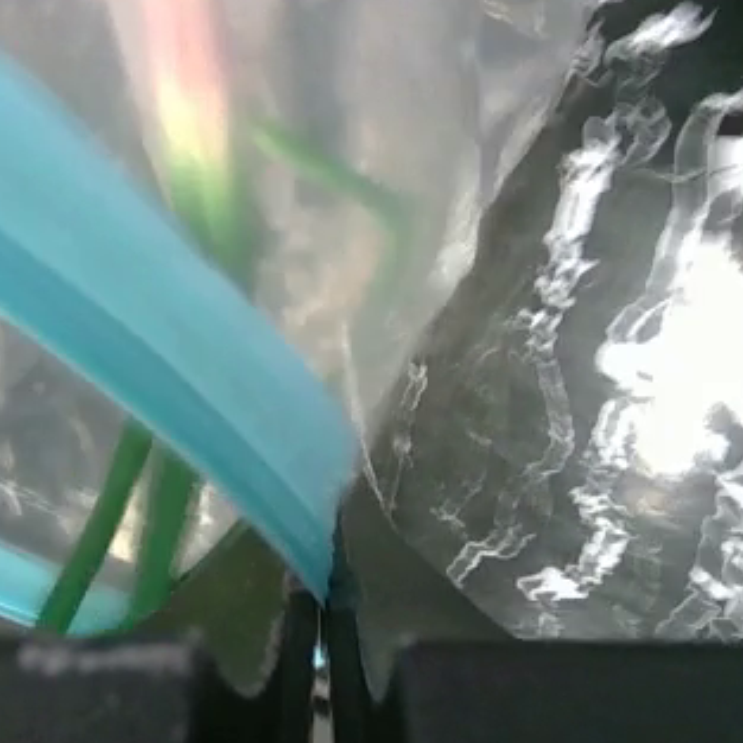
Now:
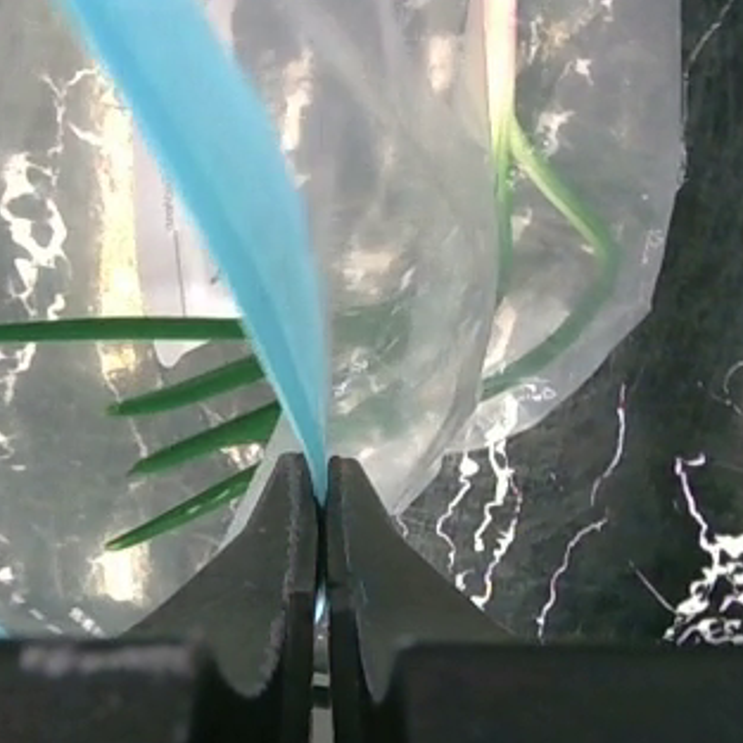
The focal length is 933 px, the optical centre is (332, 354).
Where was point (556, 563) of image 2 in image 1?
out of view
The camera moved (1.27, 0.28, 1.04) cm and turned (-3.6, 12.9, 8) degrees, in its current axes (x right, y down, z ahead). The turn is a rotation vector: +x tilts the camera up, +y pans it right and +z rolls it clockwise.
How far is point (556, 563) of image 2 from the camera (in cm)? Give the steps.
In image 1: out of view, so can't triangulate
Depth ≈ 38.4 cm
